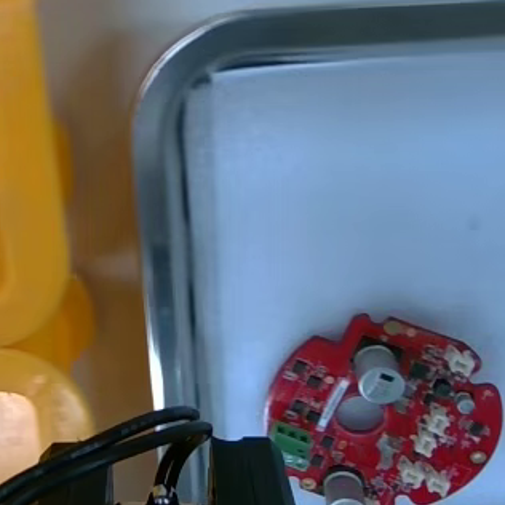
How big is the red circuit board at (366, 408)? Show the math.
Physical size ≈ 9.1 cm
Endpoints: (274, 381), (494, 447)
Size in pixels = √((494 - 274)² + (447 - 381)²) = 230 px
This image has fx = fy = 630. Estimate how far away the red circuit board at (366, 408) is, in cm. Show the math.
Distance from the camera = focal length · physical size / size in pixels = 630 · 9.1 / 230 = 24.9 cm
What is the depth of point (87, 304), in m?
0.237
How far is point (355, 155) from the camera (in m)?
0.222
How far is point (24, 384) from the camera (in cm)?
17.6
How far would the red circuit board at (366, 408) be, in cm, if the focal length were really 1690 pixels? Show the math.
Distance from the camera = focal length · physical size / size in pixels = 1690 · 9.1 / 230 = 66.9 cm
